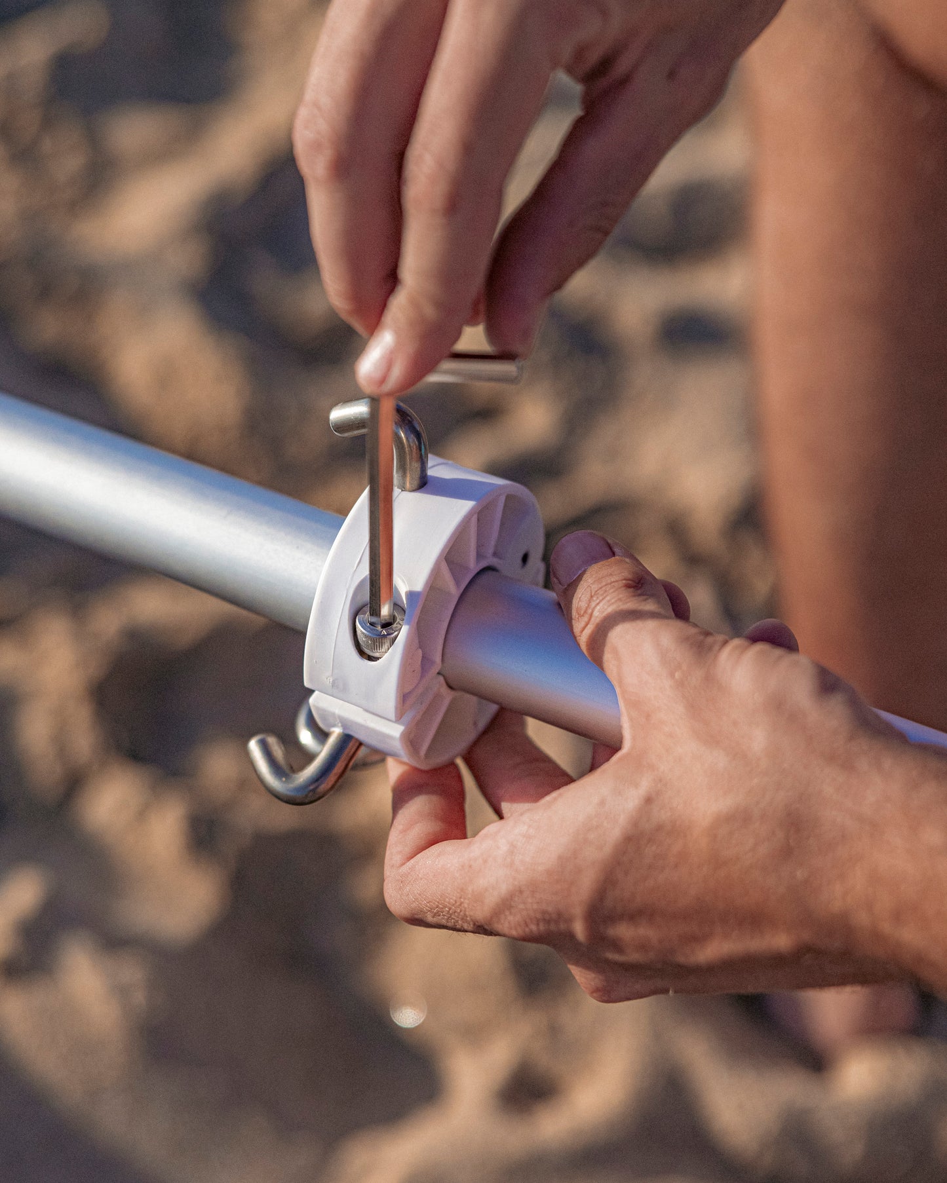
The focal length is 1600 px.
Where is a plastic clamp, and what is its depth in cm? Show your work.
Pixel: (426, 600)
Endpoints: (360, 739), (478, 472)
Size in the image = sqrt((478 - 360)^2 + (739 - 472)^2) = 292 px
True size: about 7.0 cm
Depth = focal length * true size / size in the image = 1600 * 7.0 / 292 = 38.4 cm
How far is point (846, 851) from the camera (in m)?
0.351
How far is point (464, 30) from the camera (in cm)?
35.7
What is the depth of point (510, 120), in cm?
36.3
